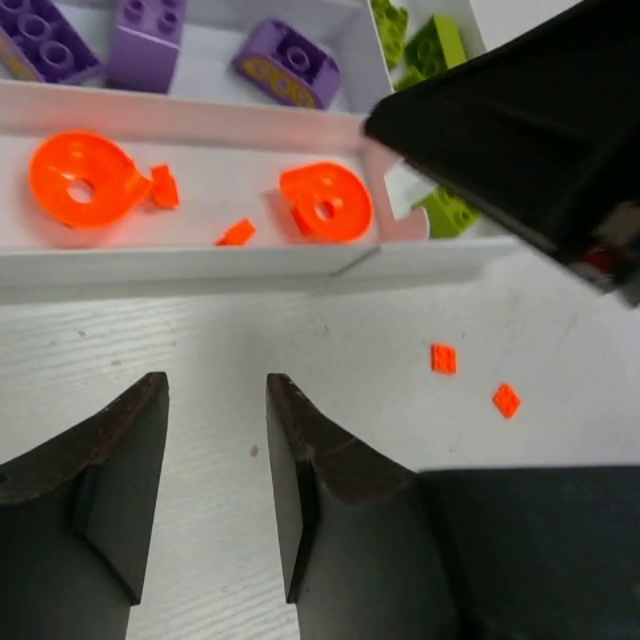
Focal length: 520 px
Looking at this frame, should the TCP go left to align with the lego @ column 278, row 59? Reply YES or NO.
NO.
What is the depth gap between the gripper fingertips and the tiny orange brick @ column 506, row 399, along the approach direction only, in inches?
3.4
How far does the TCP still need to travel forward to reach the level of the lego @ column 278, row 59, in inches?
8.8
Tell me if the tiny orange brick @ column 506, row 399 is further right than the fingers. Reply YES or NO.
YES.
